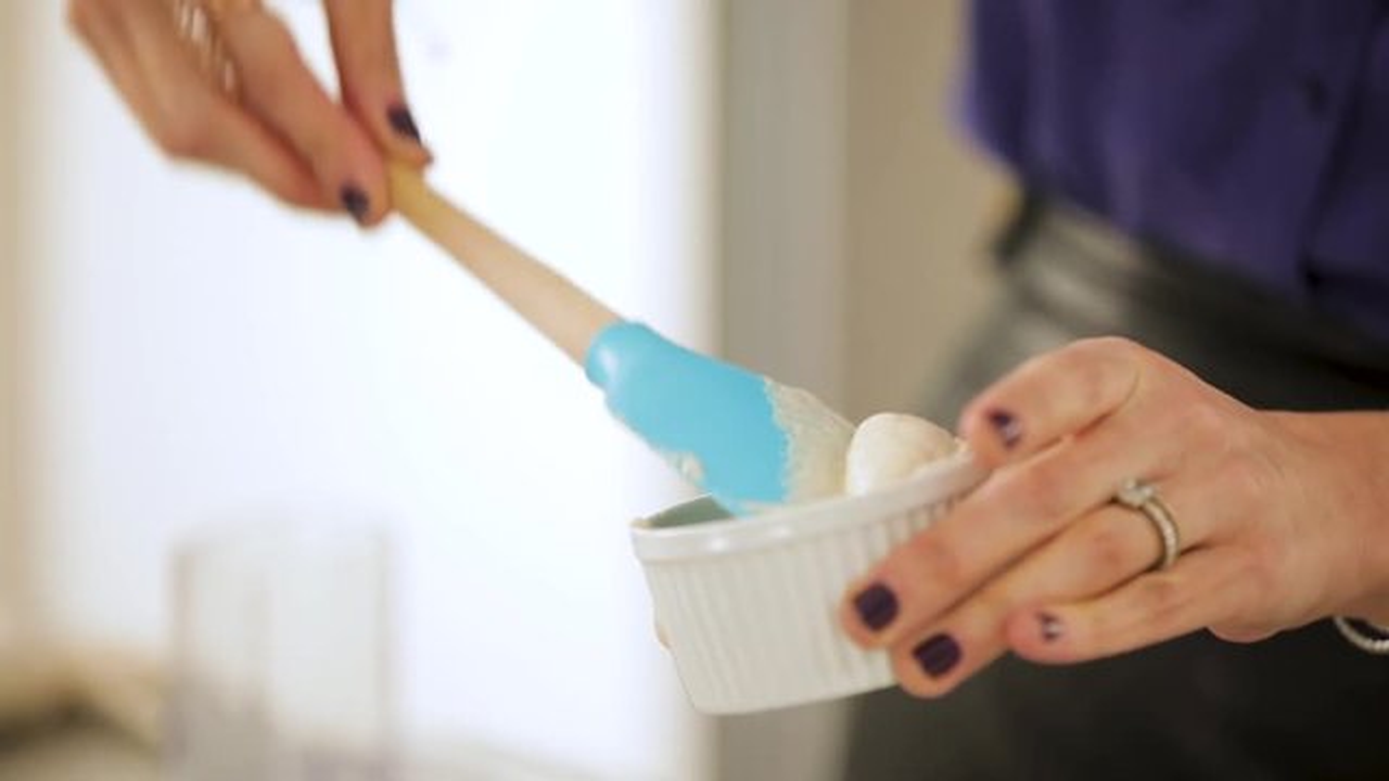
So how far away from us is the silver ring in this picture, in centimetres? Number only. 72.4
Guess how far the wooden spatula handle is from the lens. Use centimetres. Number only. 82.8
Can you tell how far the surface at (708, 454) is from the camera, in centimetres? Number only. 77.1
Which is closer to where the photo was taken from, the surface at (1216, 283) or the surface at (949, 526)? surface at (949, 526)
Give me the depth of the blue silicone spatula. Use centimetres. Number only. 77.7
